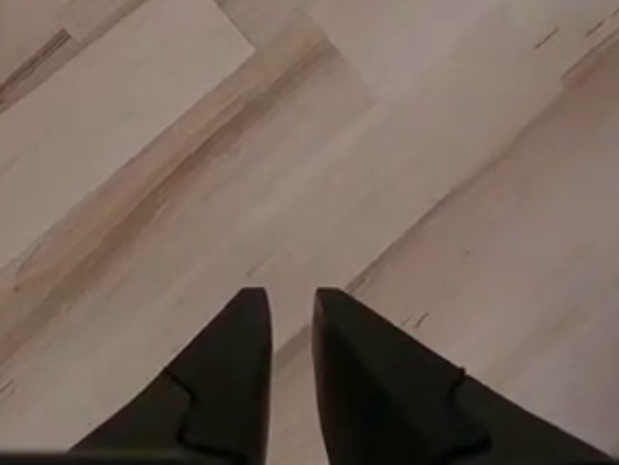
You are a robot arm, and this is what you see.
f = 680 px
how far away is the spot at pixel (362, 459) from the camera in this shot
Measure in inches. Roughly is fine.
3
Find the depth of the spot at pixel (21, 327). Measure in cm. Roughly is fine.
25
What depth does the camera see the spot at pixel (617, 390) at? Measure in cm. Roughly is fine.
31
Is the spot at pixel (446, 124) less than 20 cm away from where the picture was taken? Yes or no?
no
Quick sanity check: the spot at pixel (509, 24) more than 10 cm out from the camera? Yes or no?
yes
